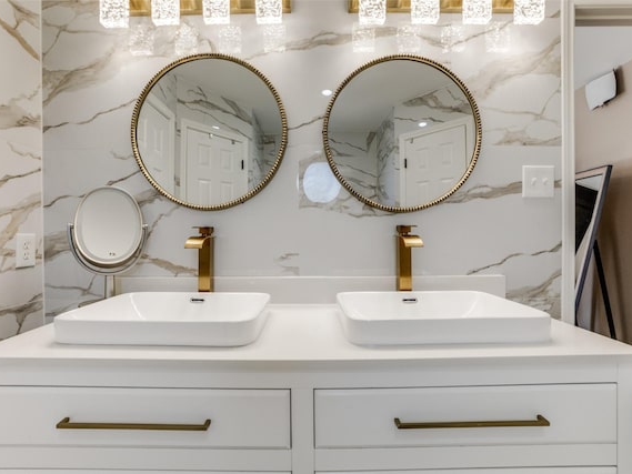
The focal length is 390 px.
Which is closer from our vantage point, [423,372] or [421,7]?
[423,372]

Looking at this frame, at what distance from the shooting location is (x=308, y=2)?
1.43 metres

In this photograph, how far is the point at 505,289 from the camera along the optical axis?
1.44m

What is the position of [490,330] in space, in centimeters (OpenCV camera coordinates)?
(42, 23, 95)

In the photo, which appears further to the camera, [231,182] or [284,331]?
[231,182]

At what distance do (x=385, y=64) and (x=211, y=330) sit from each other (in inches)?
44.2

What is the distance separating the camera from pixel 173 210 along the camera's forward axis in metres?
1.43

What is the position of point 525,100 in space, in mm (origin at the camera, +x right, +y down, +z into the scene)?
(777, -506, 1443)

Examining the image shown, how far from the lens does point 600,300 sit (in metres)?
2.91

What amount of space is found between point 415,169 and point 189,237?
88cm

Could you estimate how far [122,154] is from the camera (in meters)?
1.43

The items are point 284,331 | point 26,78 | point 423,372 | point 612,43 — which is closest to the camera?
point 423,372

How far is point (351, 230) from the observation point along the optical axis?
1440 millimetres

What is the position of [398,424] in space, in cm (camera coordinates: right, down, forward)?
(18, 42, 87)

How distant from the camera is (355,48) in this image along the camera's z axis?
1.43 m

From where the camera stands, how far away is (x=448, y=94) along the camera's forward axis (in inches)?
56.4

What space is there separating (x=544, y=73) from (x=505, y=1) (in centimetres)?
30

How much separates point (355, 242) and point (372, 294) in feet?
0.72

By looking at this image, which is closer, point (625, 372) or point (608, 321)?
point (625, 372)

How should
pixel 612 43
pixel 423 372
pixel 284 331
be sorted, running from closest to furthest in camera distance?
1. pixel 423 372
2. pixel 284 331
3. pixel 612 43

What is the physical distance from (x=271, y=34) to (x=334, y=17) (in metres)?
0.24

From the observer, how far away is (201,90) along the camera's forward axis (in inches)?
56.2

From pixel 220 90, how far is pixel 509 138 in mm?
1087
